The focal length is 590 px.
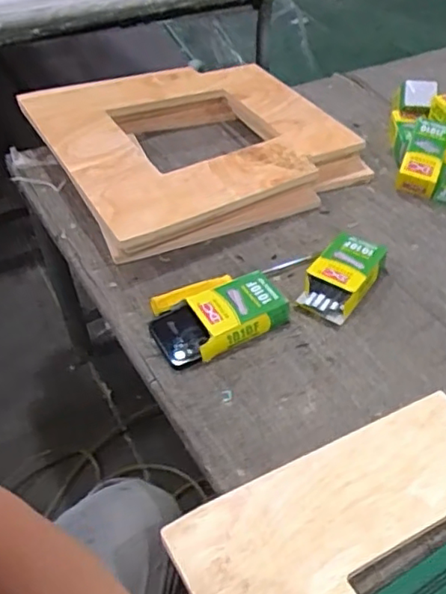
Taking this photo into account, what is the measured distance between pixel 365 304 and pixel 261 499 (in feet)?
1.055

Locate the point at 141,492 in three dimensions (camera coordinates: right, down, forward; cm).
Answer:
(-9.0, 21.9, 67.4)

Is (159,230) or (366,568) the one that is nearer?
(366,568)

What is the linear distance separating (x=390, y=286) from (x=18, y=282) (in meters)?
1.158

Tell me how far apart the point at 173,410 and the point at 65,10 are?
1046mm

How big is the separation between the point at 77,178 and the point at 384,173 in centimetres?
52.4

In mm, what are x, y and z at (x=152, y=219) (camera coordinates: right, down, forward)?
(-95, -106, 814)

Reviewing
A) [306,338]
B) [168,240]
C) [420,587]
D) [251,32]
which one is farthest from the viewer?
[251,32]

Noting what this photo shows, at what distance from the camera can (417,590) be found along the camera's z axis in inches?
19.93

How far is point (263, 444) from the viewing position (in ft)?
2.081

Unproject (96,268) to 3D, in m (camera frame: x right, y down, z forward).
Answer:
(-0.177, -0.041, 0.851)

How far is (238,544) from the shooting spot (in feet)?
1.778

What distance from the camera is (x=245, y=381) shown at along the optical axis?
2.287 feet

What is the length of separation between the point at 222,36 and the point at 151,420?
115.6 cm

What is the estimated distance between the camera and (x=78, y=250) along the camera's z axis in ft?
2.905

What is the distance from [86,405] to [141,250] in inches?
23.84

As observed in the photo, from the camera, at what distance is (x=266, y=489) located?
578mm

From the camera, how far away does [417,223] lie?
917mm

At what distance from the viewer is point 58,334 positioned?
1.457 metres

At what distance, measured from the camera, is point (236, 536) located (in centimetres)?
54.6

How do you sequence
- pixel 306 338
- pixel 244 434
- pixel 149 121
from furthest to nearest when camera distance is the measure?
pixel 149 121
pixel 306 338
pixel 244 434

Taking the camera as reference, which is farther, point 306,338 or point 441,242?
point 441,242

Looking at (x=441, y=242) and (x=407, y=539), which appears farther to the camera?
(x=441, y=242)
